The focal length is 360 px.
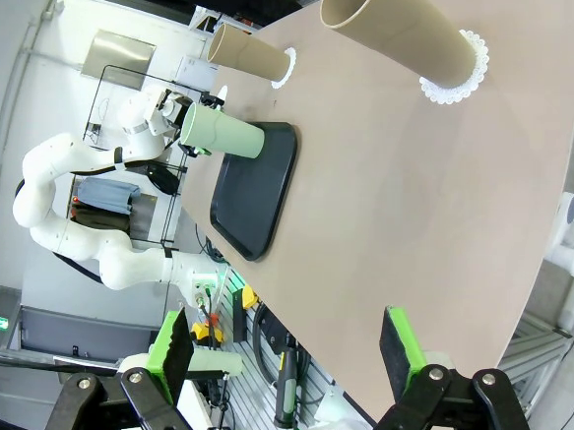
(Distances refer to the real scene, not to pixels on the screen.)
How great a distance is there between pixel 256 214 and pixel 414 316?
40.6 cm

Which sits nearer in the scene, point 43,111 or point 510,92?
point 510,92

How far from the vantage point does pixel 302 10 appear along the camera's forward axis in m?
0.70

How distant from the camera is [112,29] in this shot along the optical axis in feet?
11.67

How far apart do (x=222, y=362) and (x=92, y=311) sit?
4.27 m

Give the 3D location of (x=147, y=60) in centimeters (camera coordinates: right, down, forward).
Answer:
(-170.5, -190.5, 386.1)

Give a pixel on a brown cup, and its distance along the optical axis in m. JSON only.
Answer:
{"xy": [395, 23], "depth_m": 0.261}

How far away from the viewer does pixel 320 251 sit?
50.0cm

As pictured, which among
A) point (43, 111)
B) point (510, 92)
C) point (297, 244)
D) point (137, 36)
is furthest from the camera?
point (137, 36)

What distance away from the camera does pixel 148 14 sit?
145.87 inches

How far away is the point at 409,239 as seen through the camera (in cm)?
37.0

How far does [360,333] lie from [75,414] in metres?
0.37

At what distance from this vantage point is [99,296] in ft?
13.99

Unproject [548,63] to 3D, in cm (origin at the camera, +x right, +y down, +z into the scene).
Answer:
(24.7, -14.3, 24.8)

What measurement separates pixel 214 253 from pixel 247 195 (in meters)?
0.50

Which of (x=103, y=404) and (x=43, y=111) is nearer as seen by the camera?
(x=103, y=404)

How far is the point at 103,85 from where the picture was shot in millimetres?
3703

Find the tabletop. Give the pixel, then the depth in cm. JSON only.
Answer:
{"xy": [395, 190], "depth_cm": 40.2}

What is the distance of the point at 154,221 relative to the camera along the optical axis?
4.43 meters
